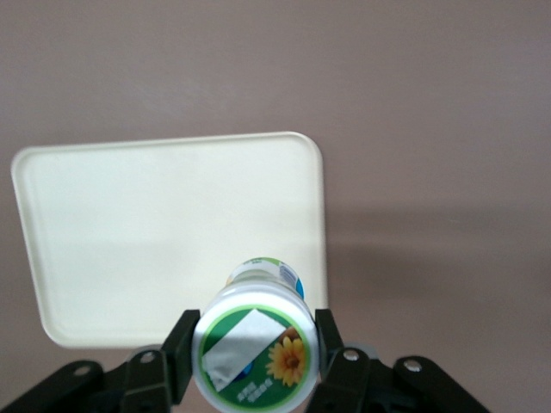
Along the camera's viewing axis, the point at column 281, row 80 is 14.8 inches out.
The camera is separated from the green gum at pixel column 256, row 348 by 5.3 inches.
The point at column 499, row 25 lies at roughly 13.7 inches from the camera.
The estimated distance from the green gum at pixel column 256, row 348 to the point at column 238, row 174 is 11.2 inches.
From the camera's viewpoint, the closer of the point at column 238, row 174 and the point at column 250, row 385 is the point at column 250, row 385.
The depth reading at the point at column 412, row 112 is 14.6 inches.
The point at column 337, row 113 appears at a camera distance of 14.9 inches.
